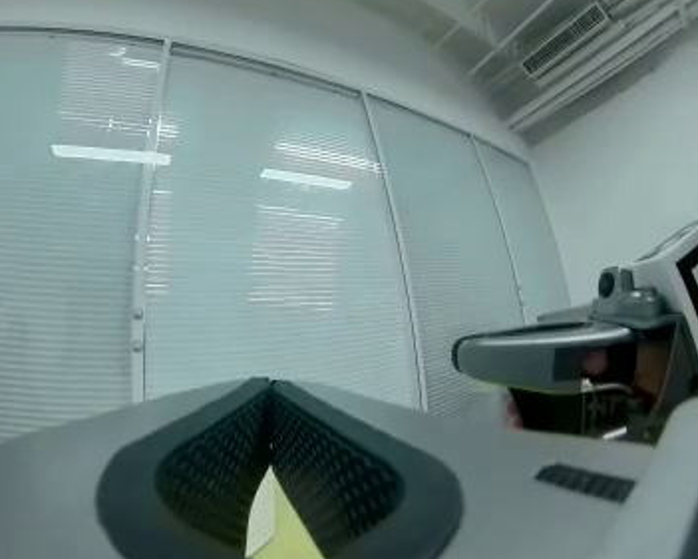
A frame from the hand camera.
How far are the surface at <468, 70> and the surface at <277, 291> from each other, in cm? 324.3
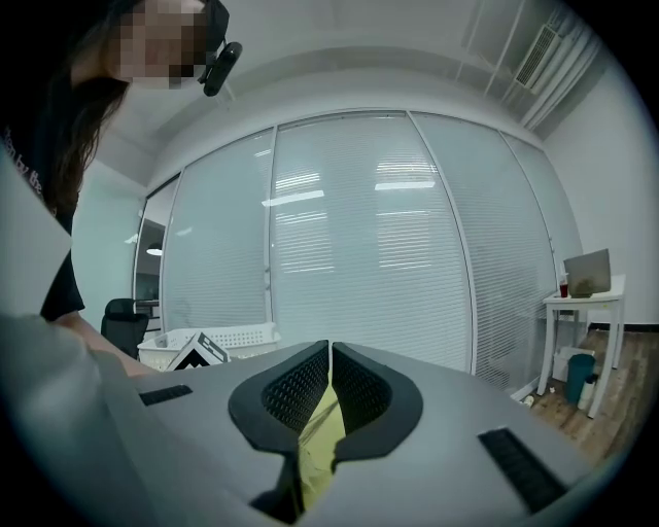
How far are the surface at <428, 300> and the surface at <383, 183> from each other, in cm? 69.2
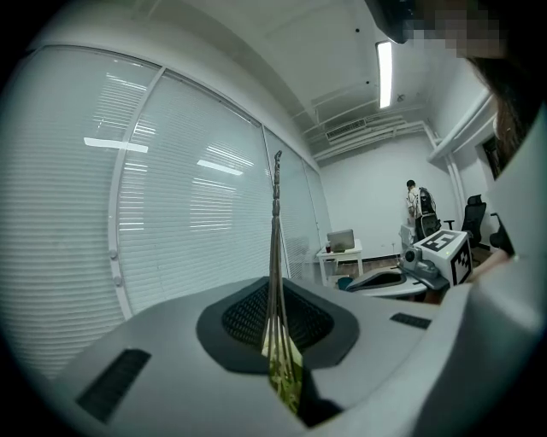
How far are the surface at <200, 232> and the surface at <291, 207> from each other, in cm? 101.6
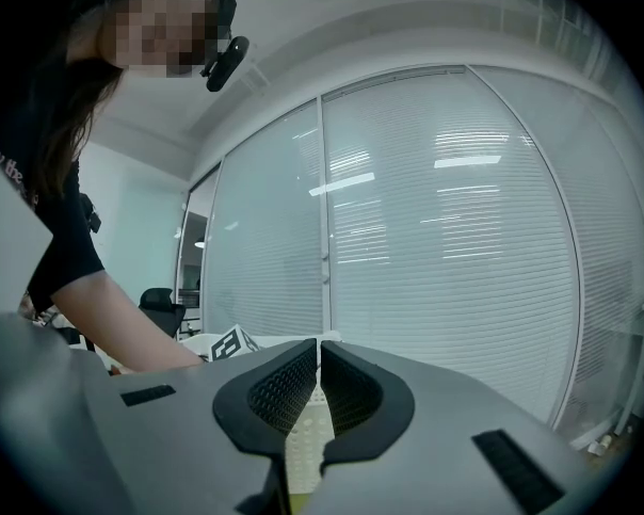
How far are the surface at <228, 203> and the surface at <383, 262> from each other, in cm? 114.4
